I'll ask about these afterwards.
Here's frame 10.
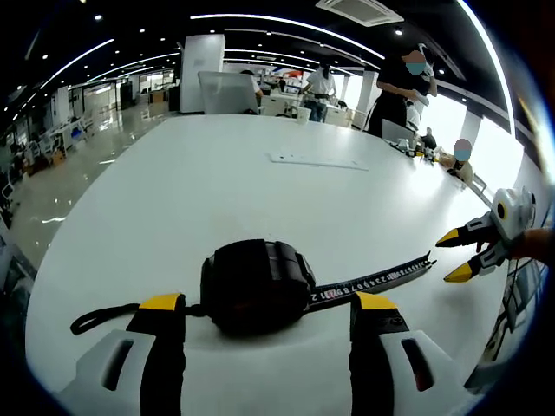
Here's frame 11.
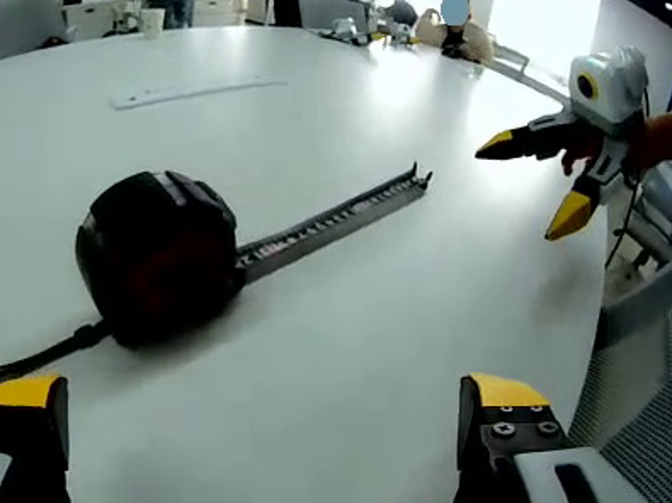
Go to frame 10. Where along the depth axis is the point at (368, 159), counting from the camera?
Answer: roughly 0.597 m
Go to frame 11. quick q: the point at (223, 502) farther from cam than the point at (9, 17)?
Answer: no
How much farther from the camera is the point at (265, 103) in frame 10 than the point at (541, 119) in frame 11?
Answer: 2.344 m
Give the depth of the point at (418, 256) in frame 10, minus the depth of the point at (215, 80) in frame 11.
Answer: -0.296 m
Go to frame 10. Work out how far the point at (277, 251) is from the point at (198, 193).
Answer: roughly 0.235 m
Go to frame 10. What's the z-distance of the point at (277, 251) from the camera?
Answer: roughly 0.117 m
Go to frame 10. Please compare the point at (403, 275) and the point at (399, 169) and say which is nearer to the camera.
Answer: the point at (403, 275)
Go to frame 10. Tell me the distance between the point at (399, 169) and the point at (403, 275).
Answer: roughly 0.579 m
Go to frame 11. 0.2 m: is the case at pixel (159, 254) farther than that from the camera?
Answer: no
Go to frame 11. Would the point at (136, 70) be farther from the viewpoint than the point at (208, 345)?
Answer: yes
